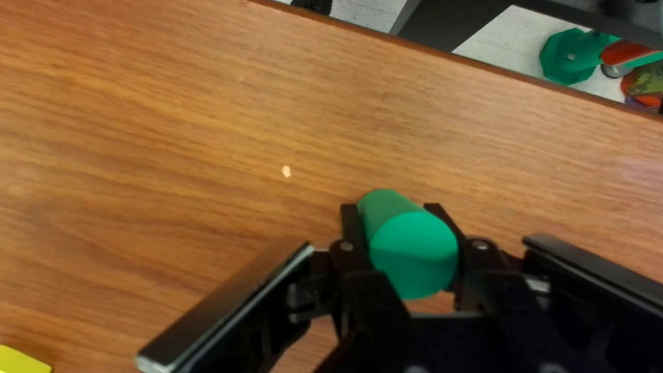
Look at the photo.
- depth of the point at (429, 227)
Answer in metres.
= 0.128
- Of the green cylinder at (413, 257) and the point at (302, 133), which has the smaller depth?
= green cylinder at (413, 257)
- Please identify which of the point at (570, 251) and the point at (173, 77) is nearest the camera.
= point at (570, 251)
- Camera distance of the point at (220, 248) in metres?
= 0.187
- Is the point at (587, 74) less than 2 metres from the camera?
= yes
